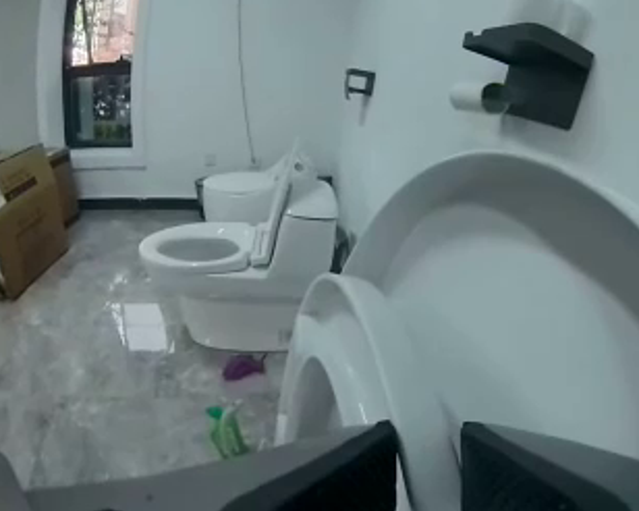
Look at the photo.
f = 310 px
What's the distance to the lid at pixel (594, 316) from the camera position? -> 97 millimetres
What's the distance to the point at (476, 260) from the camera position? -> 187 millimetres
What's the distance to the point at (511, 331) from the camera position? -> 151 millimetres
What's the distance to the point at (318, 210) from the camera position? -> 1110 millimetres
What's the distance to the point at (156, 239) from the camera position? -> 1305 millimetres
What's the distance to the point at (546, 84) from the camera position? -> 319 millimetres
